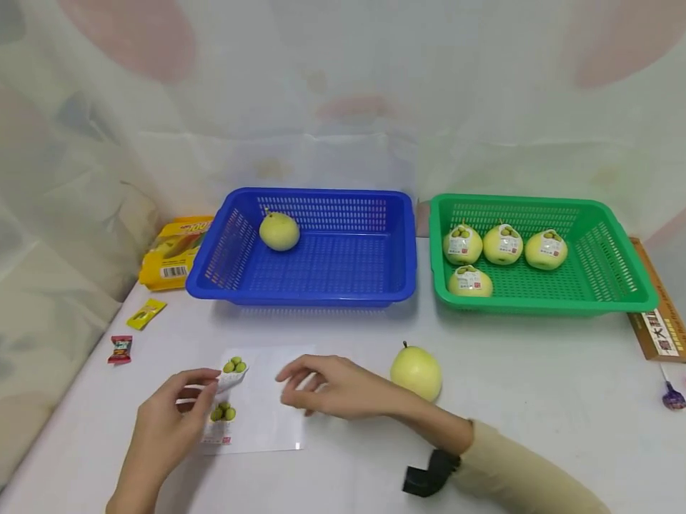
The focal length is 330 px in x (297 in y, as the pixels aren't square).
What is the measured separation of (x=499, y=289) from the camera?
607mm

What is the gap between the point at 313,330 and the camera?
601 millimetres

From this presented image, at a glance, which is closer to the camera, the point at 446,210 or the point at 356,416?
the point at 356,416

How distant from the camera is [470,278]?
540 mm

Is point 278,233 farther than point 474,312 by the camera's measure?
Yes

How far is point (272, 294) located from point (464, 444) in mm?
421

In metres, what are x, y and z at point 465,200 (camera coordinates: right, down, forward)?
(0.237, -0.122, 0.624)

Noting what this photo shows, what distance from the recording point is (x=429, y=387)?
1.475 ft

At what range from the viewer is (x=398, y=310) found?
1.964 feet

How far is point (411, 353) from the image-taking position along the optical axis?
1.612 feet

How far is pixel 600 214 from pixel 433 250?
1.129ft

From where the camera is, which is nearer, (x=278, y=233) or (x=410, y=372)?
(x=410, y=372)

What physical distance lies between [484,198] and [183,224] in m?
0.615

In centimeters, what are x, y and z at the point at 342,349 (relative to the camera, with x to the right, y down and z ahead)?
(-0.1, 17.2, 57.1)

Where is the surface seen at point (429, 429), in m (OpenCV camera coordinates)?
(0.095, 0.211, 0.360)

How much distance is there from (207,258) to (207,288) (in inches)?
2.20

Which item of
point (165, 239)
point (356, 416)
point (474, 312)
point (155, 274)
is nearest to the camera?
point (356, 416)

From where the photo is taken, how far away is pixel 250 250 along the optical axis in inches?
28.11

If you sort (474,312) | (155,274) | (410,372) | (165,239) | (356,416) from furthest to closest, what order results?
(165,239) > (155,274) > (474,312) > (410,372) > (356,416)

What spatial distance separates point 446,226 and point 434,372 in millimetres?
333

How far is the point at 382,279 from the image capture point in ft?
2.132

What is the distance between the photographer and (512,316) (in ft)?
1.865

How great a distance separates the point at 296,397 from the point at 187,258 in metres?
0.375
